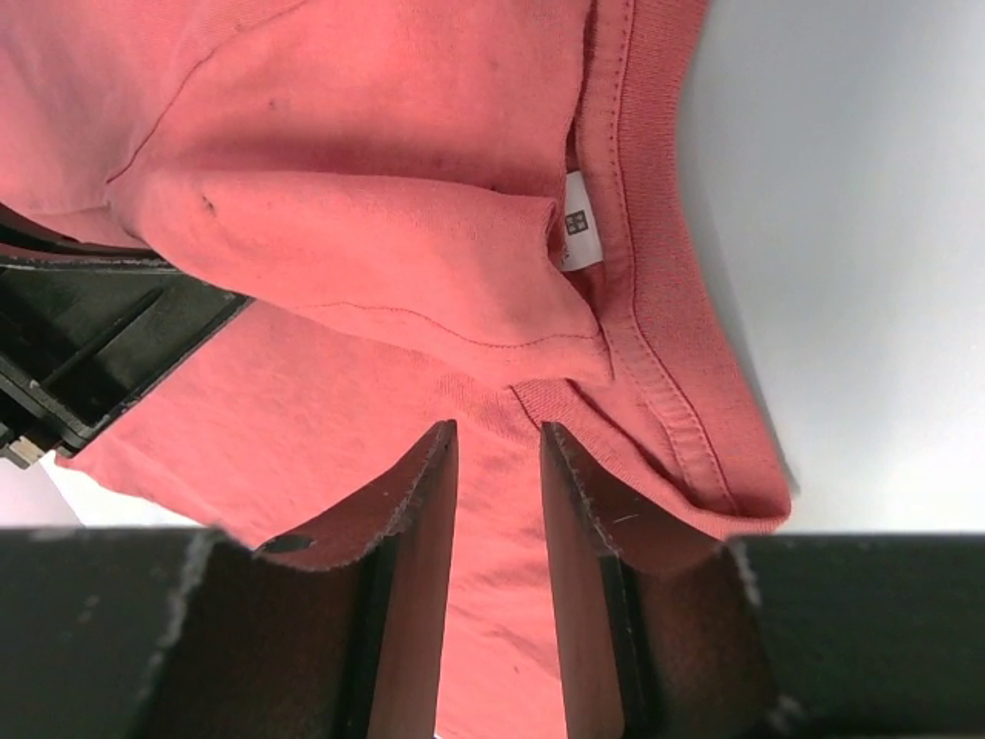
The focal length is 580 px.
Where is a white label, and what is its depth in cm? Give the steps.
Pixel: (582, 245)
Opposite edges: (581, 176), (581, 267)
Apparent size = 267 - 176 = 91 px
Actual size ≈ 2.4 cm
Distance = focal length * actual size / apparent size = 580 * 2.4 / 91 = 15.3 cm
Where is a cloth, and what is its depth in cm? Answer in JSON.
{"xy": [416, 100], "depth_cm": 15.8}
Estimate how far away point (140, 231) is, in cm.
21.4
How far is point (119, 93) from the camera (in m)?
0.239
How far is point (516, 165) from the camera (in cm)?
14.8
